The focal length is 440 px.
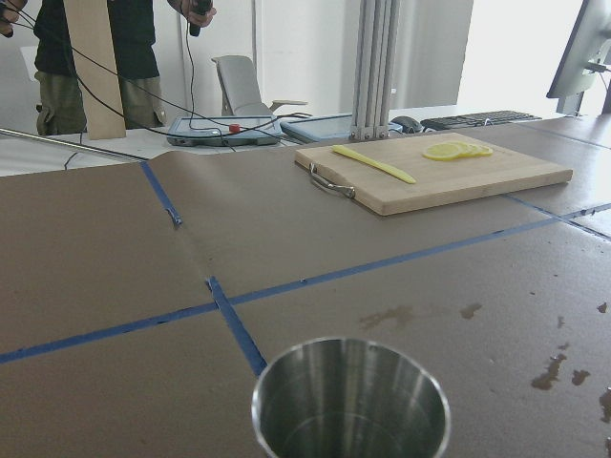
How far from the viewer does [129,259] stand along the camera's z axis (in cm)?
49.9

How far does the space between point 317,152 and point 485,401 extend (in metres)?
0.561

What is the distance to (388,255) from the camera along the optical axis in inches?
19.90

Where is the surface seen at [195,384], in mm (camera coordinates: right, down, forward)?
(-84, 117, 339)

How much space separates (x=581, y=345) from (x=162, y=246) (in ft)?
1.435

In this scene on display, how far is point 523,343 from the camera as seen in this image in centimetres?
39.1

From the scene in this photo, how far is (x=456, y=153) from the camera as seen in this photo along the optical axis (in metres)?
0.760

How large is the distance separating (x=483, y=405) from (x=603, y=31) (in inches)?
41.45

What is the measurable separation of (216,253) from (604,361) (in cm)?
38.6

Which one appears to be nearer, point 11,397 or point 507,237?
point 11,397

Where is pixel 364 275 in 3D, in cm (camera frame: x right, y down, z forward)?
(6.3, 4.8, 48.2)

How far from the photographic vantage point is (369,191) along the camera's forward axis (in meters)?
0.612

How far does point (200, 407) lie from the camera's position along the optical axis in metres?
0.318

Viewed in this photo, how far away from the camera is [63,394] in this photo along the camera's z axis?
326 mm

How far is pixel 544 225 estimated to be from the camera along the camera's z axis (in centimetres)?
60.3

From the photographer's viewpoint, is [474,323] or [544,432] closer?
[544,432]

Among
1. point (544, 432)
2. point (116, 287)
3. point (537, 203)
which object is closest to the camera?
point (544, 432)

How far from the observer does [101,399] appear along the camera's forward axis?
12.72 inches

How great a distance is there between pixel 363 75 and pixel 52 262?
0.592 m

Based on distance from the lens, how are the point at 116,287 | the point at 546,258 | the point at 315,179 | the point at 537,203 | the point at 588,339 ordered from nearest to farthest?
the point at 588,339, the point at 116,287, the point at 546,258, the point at 537,203, the point at 315,179

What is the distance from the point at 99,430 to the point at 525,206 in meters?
0.608

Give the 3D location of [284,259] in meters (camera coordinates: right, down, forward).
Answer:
(-0.024, 0.031, 0.502)

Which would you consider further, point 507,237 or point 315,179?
point 315,179
